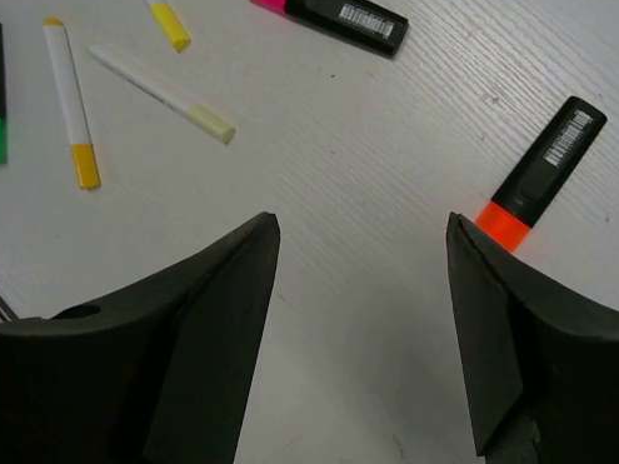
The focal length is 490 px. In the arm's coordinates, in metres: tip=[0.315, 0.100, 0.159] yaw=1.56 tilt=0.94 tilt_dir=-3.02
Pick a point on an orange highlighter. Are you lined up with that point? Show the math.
Orange highlighter: pixel (545, 170)
Spot straight below the gripper: (418, 210)
Offset right in the picture ≈ 0.071 m
Offset up in the picture ≈ 0.023 m
Picture right, in the arm's axes = (cos(yaw), sin(yaw)) = (cos(1.56), sin(1.56)) = (0.011, 1.000)
Picture up, in the arm's axes = (-sin(yaw), cos(yaw)) = (-1.000, 0.011)
Move = offset right * picture right + offset up * picture up = 0.071 * (0.011, 1.000) + 0.023 * (-1.000, 0.011) = (-0.022, 0.071) m
New position = tip + move = (0.315, 0.100) + (-0.022, 0.071) = (0.293, 0.171) m
Distance to move = sqrt((-0.022)^2 + 0.071^2) = 0.074 m
Lined up (within 0.02 m)? 0.074 >= 0.02, so no
